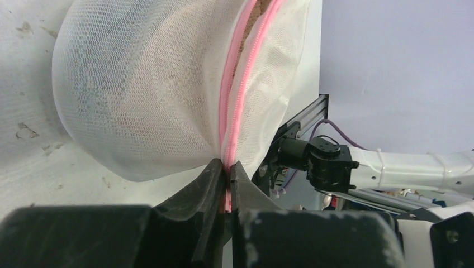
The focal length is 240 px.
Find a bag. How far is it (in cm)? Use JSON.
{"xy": [171, 90], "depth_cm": 14.1}
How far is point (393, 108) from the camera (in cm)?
62.8
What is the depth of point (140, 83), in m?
0.134
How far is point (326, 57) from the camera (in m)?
0.676
